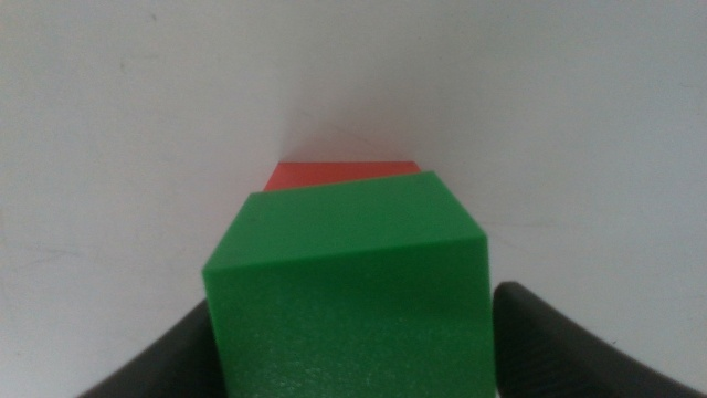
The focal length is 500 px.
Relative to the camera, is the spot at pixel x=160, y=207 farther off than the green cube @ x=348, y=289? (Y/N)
Y.

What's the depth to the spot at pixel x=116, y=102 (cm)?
About 17 cm from the camera.

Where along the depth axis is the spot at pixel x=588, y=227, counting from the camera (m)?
It's roughly 0.19 m from the lens.

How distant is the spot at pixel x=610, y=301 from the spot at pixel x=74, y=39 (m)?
approx 0.22 m

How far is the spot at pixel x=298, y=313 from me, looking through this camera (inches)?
Approximately 4 in.

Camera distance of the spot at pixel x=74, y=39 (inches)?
Roughly 7 in.

